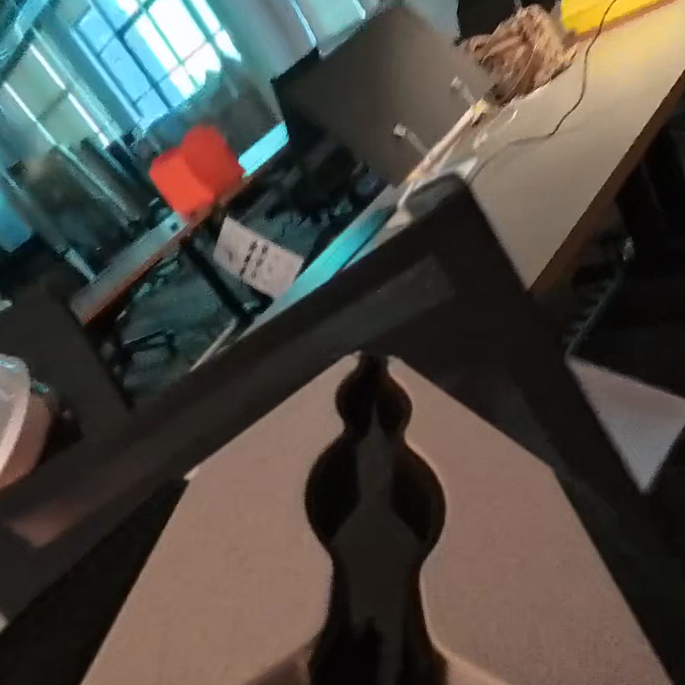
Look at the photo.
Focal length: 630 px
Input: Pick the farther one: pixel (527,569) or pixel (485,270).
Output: Pixel (485,270).
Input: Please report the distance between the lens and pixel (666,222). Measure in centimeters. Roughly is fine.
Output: 206 centimeters.
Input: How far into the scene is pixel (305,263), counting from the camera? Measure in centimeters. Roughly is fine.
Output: 342 centimeters.
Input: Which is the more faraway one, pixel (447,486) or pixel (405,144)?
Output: Pixel (405,144).
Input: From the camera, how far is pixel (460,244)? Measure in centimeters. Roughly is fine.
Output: 37 centimeters.
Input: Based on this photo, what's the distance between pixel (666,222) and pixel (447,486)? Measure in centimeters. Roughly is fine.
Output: 227 centimeters.
